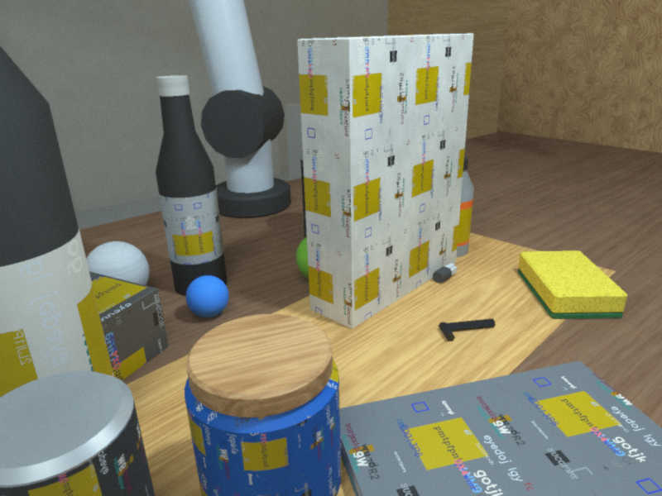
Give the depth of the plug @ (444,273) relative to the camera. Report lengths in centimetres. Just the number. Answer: 57.1
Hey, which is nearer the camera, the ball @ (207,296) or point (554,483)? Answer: point (554,483)
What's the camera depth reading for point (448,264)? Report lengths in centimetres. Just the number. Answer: 59.6
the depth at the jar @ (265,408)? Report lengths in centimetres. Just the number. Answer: 25.1
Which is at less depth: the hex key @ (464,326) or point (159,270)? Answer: hex key @ (464,326)
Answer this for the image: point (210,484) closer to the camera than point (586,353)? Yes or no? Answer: Yes.
